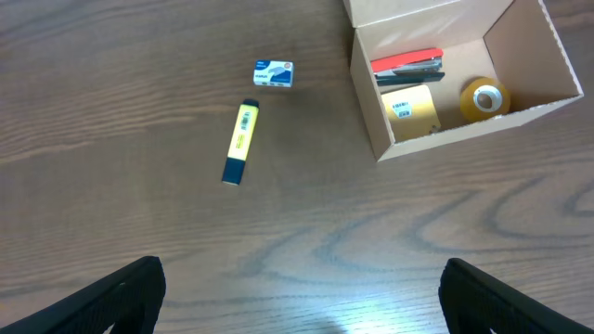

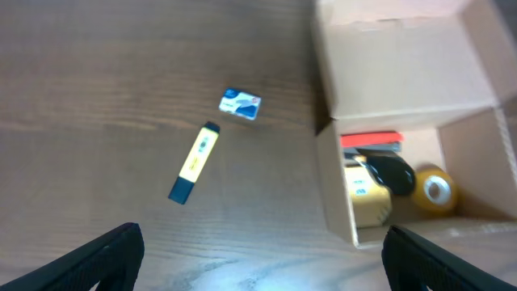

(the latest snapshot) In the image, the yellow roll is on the right.
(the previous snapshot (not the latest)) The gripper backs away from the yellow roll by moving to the left.
